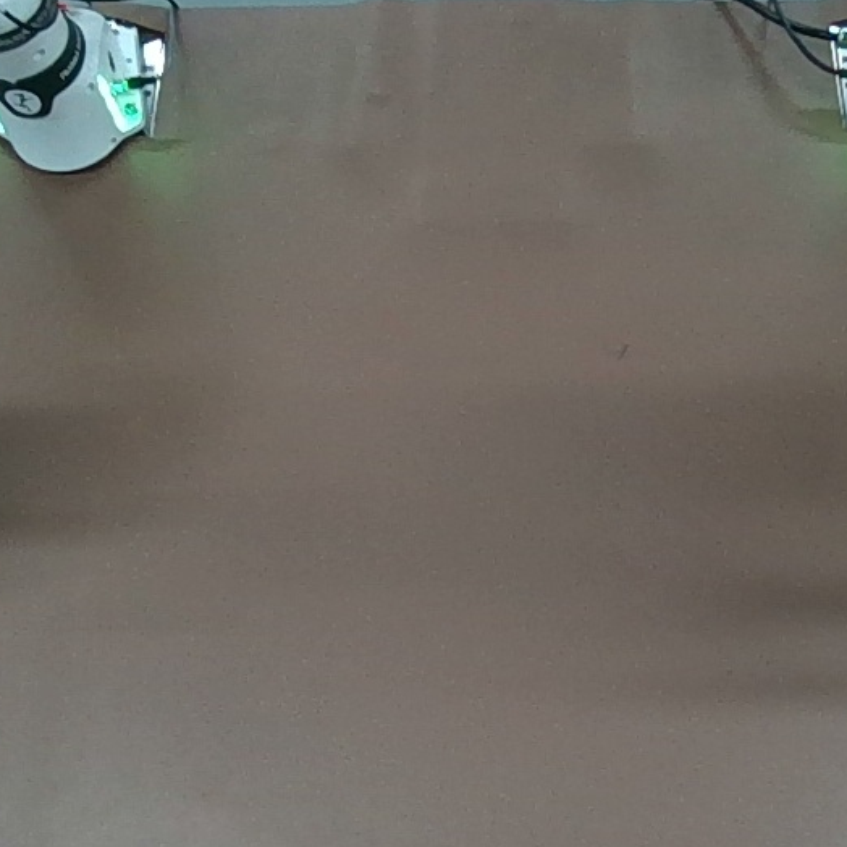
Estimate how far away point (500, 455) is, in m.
1.15
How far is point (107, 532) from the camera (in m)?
1.13
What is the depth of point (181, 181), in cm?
128.8
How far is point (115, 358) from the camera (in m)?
1.21
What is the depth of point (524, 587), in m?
1.10
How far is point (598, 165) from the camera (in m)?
1.28
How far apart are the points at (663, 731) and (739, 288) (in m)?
0.52
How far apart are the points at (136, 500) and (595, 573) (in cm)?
49.8
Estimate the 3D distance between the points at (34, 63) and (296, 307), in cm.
37.4
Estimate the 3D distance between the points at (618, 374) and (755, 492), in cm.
19.9
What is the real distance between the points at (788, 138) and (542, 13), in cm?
35.1
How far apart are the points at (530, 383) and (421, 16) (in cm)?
53.8
